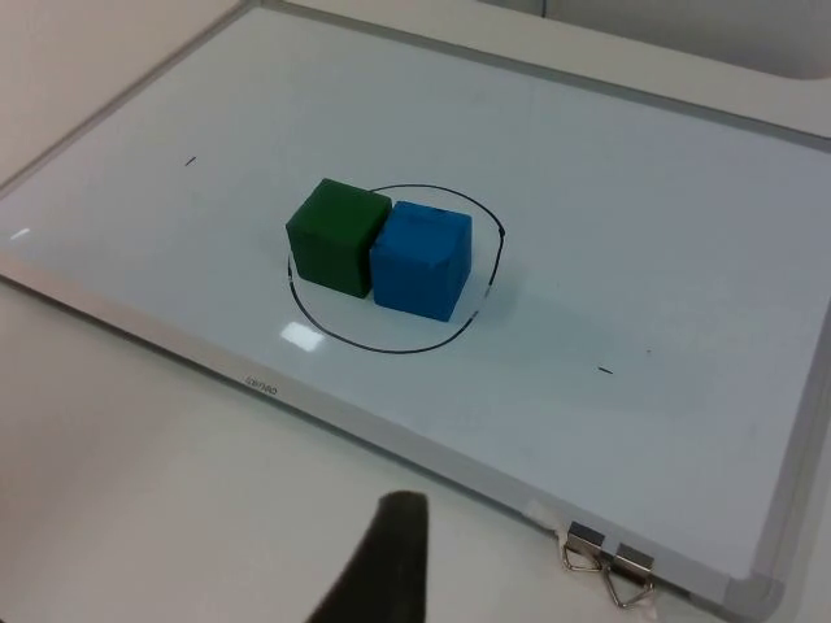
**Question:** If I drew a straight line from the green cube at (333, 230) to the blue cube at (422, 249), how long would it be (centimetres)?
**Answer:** 6

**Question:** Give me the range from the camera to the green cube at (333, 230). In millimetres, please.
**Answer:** 486

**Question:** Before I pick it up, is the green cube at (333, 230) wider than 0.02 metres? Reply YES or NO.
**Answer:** YES

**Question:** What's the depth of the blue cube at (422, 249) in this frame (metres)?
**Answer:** 0.47

